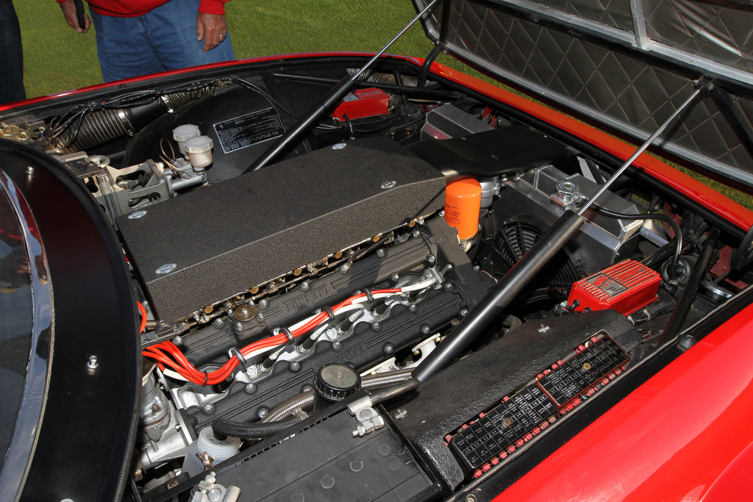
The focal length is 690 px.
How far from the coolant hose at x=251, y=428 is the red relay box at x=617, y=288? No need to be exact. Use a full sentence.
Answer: Taking depth into account, the red relay box at x=617, y=288 and the coolant hose at x=251, y=428 are 74 centimetres apart.
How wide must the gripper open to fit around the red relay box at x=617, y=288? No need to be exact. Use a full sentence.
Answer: Edge to edge, the red relay box at x=617, y=288 spans 10 centimetres.
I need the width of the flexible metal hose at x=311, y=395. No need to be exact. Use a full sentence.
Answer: In reality, the flexible metal hose at x=311, y=395 is 2 centimetres wide.
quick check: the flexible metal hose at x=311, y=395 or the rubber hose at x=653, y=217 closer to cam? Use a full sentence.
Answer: Out of the flexible metal hose at x=311, y=395 and the rubber hose at x=653, y=217, closest to the camera is the flexible metal hose.
